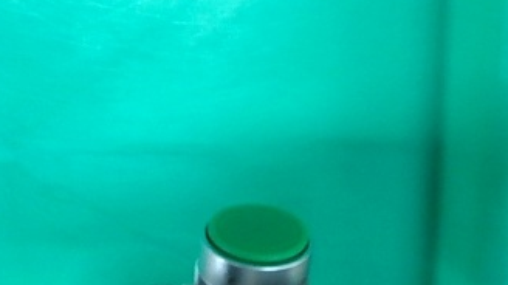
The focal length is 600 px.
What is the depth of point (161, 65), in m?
0.188
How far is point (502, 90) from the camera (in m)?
0.160
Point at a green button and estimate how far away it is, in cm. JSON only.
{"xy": [262, 236], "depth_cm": 14.0}
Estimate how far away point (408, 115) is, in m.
0.186
